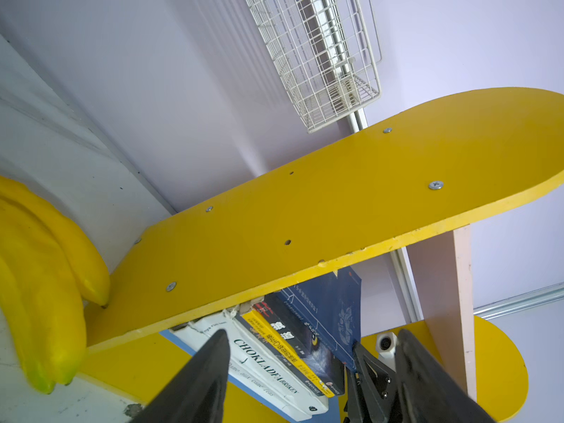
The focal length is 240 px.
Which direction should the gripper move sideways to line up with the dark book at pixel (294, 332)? Left
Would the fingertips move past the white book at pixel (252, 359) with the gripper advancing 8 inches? Yes
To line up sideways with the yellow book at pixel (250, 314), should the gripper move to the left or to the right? Left
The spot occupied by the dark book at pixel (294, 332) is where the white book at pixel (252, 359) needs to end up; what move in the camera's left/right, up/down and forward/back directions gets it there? Right: 1.9 inches, up: 1.6 inches, back: 1.1 inches
